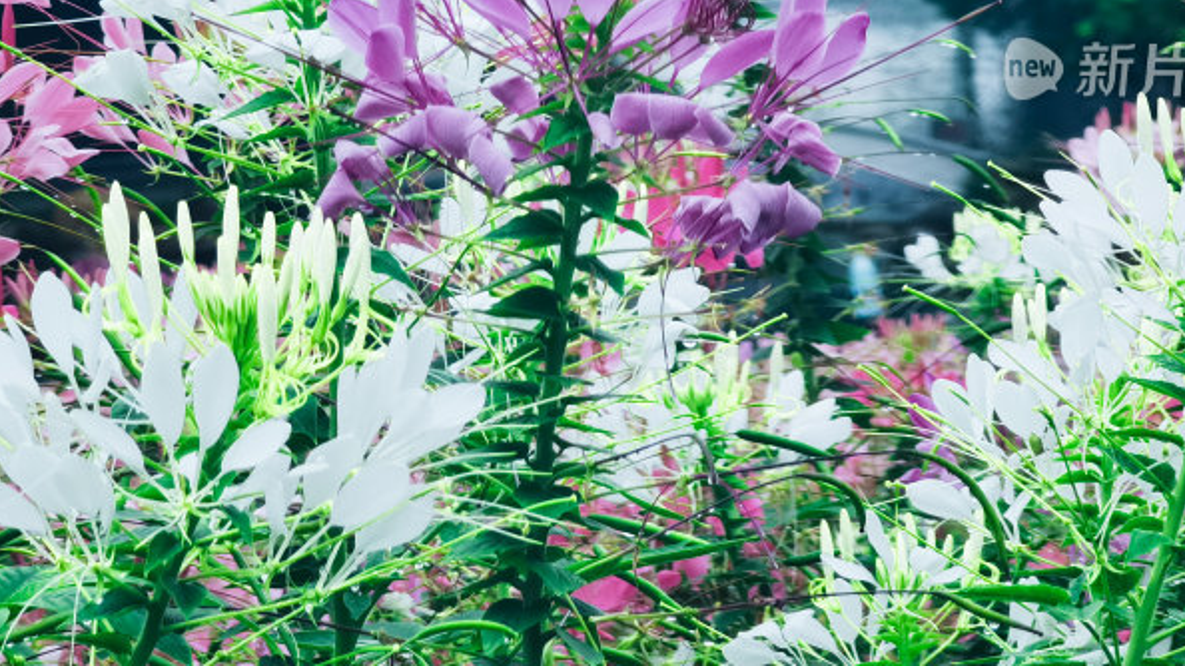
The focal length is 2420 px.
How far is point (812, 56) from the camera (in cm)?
109.0
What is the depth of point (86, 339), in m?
1.071
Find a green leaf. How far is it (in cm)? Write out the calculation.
Position in the image: (1016, 593)
Edge pixels: (956, 593), (1068, 595)
Size in pixels = sqrt((1068 - 956)^2 + (595 - 593)^2) = 112 px
Physical size: about 5.0 cm
Distance = focal length * physical size / size in pixels = 2420 * 5.0 / 112 = 108.0 cm
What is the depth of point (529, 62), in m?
1.091
